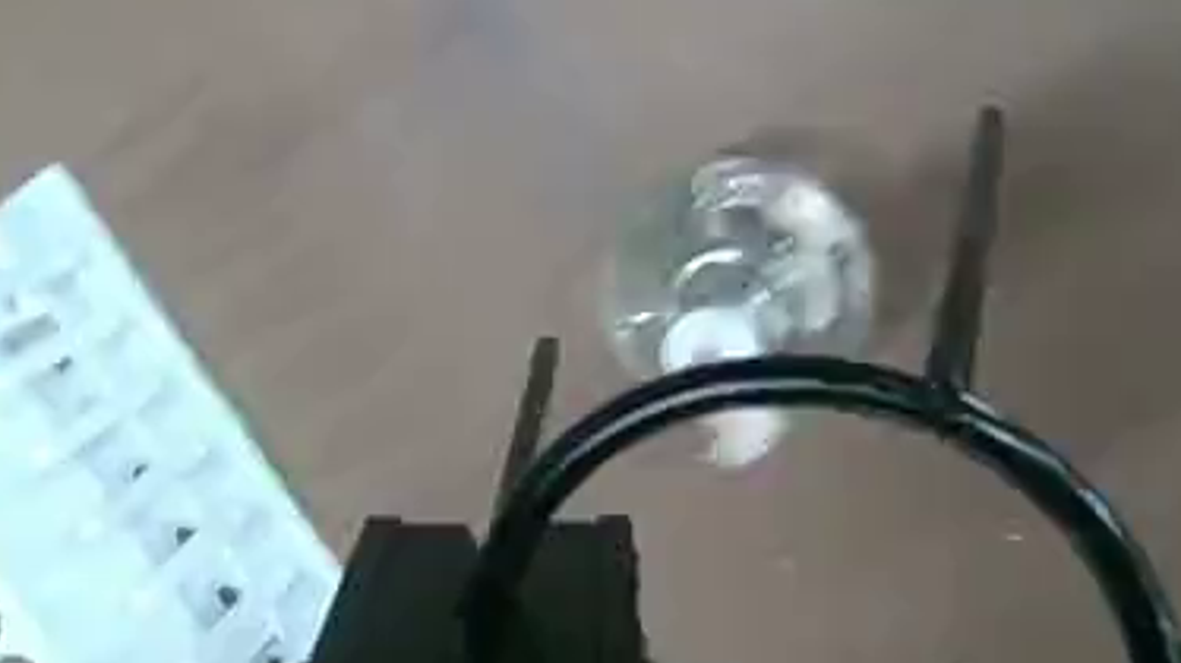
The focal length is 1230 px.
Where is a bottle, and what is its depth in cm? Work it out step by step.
Pixel: (724, 225)
Edge pixels: (606, 275), (870, 246)
Size in pixels = √((870 - 606)² + (275 - 246)²) = 266 px
True size ≈ 8.4 cm
Distance from the camera = focal length · true size / size in pixels = 1230 · 8.4 / 266 = 38.8 cm
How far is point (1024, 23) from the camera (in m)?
0.352
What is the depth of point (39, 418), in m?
0.451
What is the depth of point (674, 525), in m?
0.415
